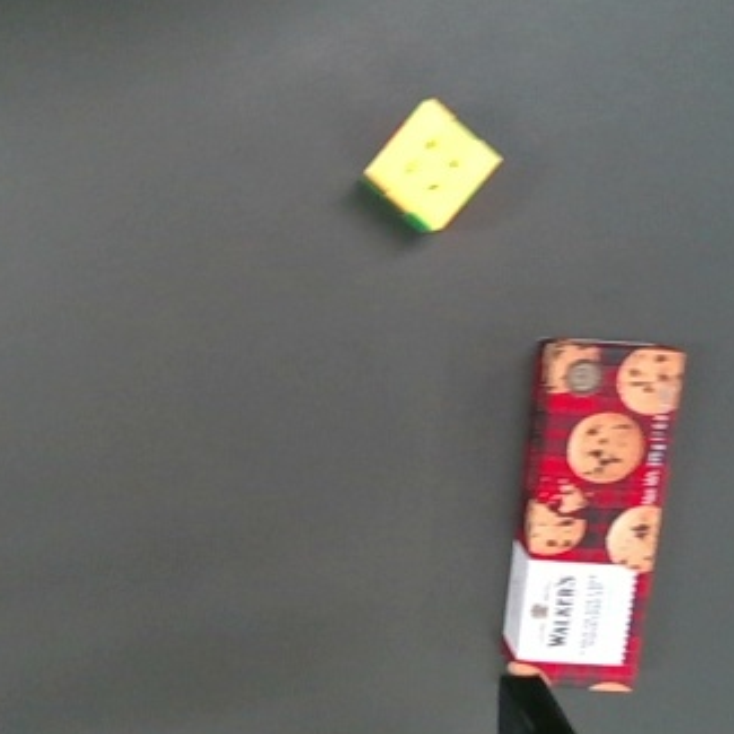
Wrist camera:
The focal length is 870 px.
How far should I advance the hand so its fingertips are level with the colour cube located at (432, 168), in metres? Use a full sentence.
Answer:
Counting only the direction the gripper points, the colour cube located at (432, 168) is ahead of the jaw tips by 0.382 metres.
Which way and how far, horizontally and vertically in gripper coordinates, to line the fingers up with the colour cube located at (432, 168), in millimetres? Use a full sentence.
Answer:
The alignment correction needed for the colour cube located at (432, 168) in the tool frame is 93 millimetres right and 140 millimetres up.
